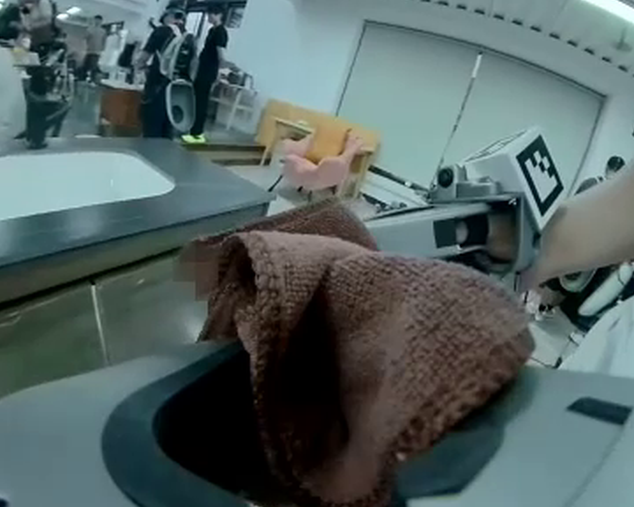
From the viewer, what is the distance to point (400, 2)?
2602mm

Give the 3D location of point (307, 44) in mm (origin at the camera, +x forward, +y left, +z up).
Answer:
(3304, 105, 3182)

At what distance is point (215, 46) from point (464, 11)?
3.187 meters

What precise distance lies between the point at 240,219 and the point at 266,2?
4.937 m

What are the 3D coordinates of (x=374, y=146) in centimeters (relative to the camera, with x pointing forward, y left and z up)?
(336.7, -79.3, 141.9)

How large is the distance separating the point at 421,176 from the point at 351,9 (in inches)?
106.38

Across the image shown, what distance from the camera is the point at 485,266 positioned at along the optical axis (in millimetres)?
210

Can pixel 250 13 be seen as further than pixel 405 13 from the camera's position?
Yes

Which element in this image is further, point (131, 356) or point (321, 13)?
point (321, 13)

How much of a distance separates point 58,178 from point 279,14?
4699 mm

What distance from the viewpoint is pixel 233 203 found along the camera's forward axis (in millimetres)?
503

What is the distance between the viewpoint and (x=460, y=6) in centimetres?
226.1

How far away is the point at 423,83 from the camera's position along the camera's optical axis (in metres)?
3.038

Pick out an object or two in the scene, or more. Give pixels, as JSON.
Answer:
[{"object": "cloth", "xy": [367, 352]}]

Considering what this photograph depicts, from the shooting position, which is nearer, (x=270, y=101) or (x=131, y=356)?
(x=131, y=356)

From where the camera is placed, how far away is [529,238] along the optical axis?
194 mm

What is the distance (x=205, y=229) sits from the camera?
0.455 m

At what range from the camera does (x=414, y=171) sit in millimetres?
3499
